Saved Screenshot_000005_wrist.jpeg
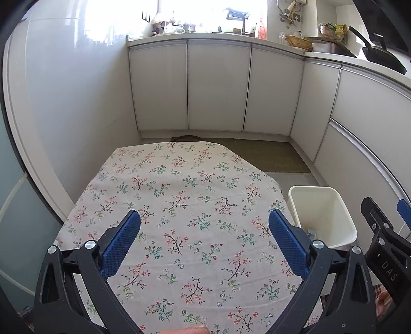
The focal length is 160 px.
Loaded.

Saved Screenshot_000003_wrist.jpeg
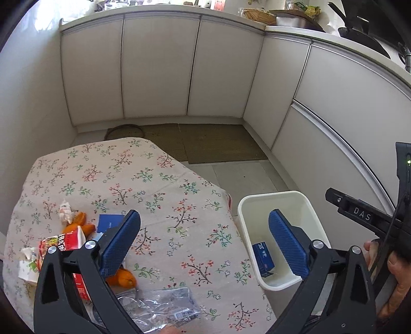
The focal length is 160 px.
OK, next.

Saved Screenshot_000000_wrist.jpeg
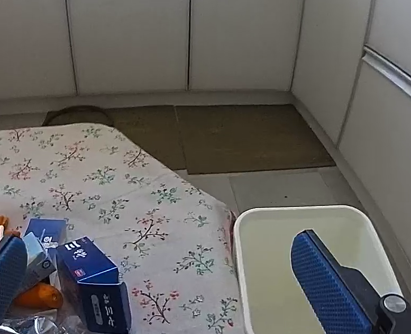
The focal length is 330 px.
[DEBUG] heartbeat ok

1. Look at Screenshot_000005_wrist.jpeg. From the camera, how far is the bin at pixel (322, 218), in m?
0.46 metres
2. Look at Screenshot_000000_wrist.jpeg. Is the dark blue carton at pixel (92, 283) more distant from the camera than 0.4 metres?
no
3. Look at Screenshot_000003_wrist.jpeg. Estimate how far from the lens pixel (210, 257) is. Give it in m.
0.24 metres
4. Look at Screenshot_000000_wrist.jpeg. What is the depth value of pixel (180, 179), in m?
0.52 metres
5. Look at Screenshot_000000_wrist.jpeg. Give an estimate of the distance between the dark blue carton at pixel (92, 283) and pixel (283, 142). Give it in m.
0.93 metres
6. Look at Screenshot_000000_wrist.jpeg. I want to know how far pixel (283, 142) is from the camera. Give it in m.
1.09 metres
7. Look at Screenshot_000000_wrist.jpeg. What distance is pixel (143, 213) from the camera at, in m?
0.45 metres
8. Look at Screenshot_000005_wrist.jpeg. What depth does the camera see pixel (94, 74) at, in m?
0.51 metres
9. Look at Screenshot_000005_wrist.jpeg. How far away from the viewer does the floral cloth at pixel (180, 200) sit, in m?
0.40 metres
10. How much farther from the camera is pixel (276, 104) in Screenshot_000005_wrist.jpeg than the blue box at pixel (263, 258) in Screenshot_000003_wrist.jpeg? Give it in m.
0.55 metres
